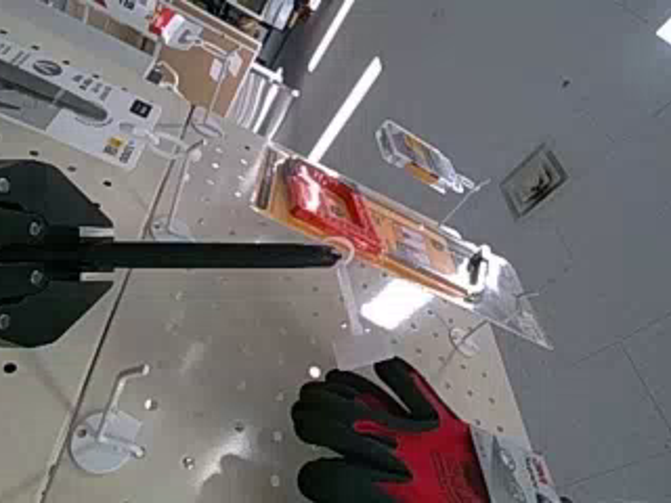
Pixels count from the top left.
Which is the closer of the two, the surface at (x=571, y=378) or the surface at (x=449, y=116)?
The surface at (x=571, y=378)
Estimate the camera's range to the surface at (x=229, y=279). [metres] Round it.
0.4m
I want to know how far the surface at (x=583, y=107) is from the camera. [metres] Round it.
1.7m
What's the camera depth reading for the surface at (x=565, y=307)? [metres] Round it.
1.6m
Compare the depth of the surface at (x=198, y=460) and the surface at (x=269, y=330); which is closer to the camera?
The surface at (x=198, y=460)
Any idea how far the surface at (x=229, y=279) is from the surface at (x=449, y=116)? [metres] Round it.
2.2m
